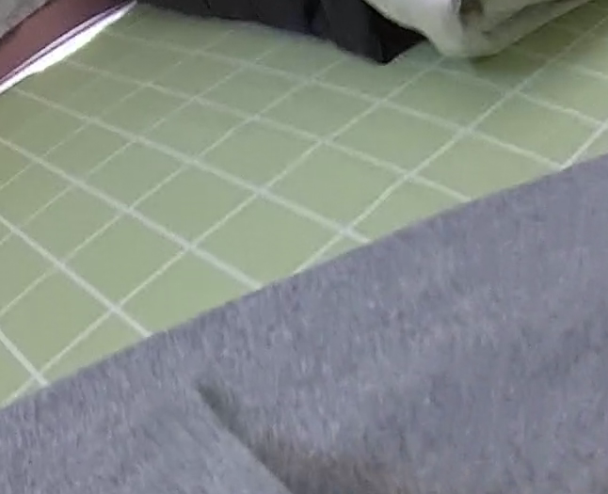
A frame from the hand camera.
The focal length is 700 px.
The z-distance from the camera to pixel (187,340) is 22.4 cm.
The z-distance from the camera to pixel (375,226) is 25.3 cm.
The z-distance from the camera to pixel (280,47) is 38.1 cm.
